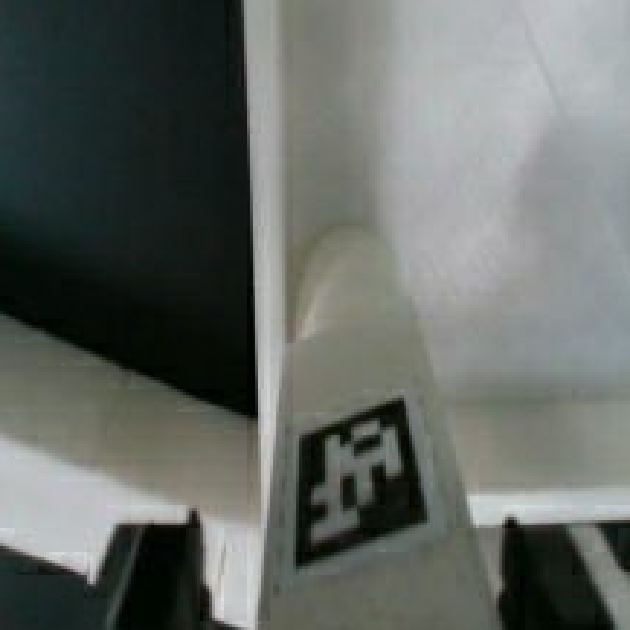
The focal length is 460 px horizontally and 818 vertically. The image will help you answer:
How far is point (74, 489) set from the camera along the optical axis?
0.119 metres

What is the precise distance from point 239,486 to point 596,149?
0.383 feet

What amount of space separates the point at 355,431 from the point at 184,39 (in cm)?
7.7

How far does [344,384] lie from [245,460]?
0.193ft

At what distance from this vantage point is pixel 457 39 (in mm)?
122

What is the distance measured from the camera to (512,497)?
0.132m

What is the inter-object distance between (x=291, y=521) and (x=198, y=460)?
6.8 centimetres

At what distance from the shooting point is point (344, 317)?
0.364 ft

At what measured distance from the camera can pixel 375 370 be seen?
3.64 inches

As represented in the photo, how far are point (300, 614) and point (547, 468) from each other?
0.341 ft

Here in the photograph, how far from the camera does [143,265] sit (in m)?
0.136

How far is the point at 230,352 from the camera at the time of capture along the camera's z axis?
5.68 inches

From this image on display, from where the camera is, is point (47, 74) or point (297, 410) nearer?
point (297, 410)

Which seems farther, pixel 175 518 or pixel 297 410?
pixel 175 518

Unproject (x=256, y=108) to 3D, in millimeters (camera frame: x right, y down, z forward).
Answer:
(-12, -24, 96)

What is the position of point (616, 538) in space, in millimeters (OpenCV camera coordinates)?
(106, 44, 160)

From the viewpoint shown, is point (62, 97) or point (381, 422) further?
point (62, 97)

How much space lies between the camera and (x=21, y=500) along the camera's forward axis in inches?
4.68

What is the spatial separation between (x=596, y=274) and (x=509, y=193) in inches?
1.31

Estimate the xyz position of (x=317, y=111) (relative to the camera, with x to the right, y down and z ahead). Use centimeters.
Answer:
(0.1, -3.1, 12.5)

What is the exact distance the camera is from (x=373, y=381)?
9.0 cm
